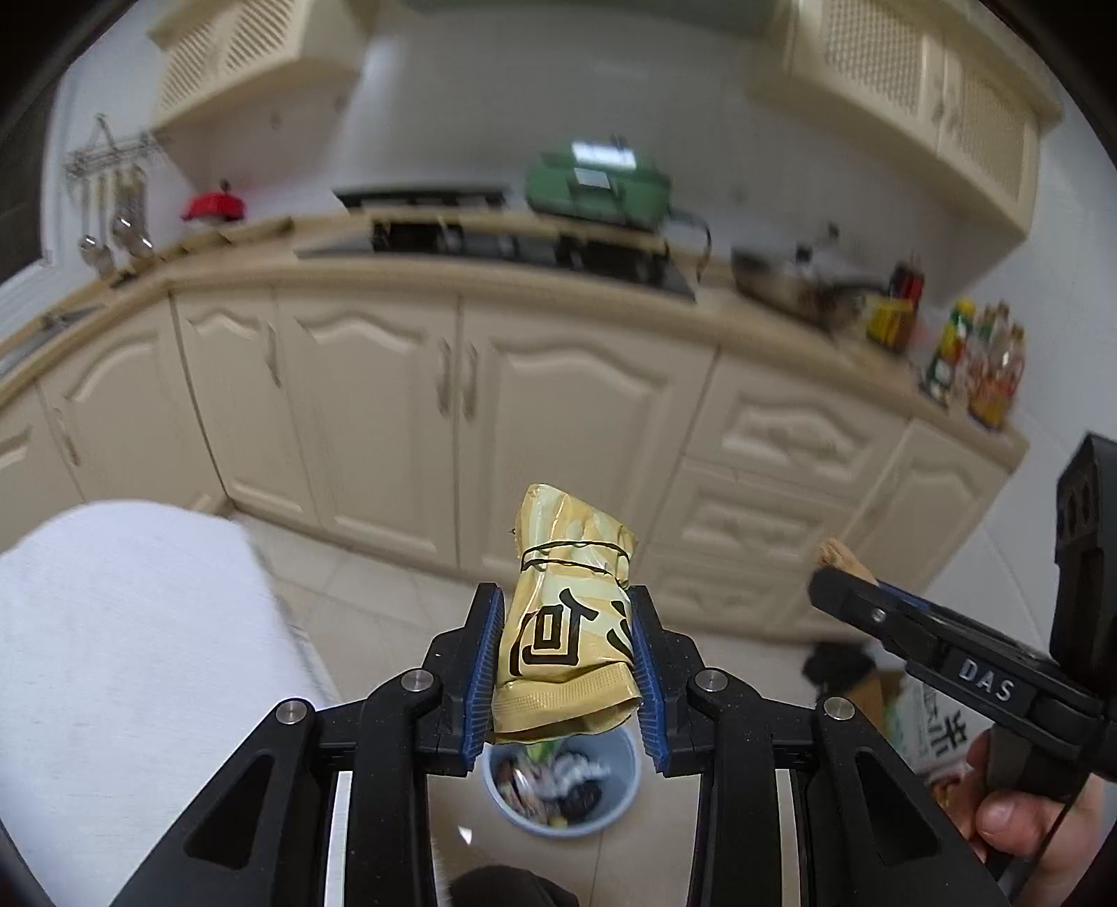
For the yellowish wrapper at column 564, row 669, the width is 3.0 cm.
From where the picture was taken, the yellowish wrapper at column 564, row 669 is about 8.8 cm away.
